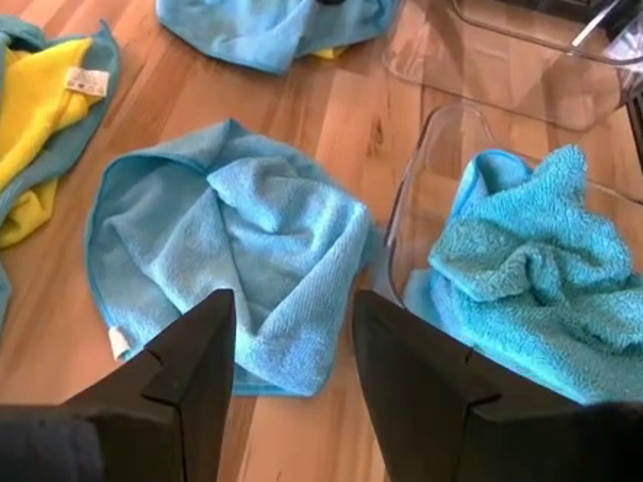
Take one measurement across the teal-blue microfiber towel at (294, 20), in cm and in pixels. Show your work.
Physical size ≈ 23.9 cm
Edges: (160, 20), (388, 20)
Apparent size = 388 − 160 = 228 px
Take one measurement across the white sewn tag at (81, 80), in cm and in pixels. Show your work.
Physical size ≈ 3.1 cm
Edges: (67, 79), (108, 84)
Apparent size = √((108 − 67)² + (84 − 79)²) = 41 px
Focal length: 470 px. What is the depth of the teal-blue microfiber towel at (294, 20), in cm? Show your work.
Depth = focal length × physical size ÷ apparent size = 470 × 23.9 ÷ 228 = 49.3 cm
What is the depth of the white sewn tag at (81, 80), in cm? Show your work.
Depth = focal length × physical size ÷ apparent size = 470 × 3.1 ÷ 41 = 35.5 cm
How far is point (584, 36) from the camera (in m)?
0.55
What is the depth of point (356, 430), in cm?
30.1
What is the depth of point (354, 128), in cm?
43.4
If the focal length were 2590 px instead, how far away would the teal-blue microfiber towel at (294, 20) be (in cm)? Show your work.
Depth = focal length × physical size ÷ apparent size = 2590 × 23.9 ÷ 228 = 271.5 cm
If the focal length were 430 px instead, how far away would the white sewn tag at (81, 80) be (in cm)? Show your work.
Depth = focal length × physical size ÷ apparent size = 430 × 3.1 ÷ 41 = 32.5 cm
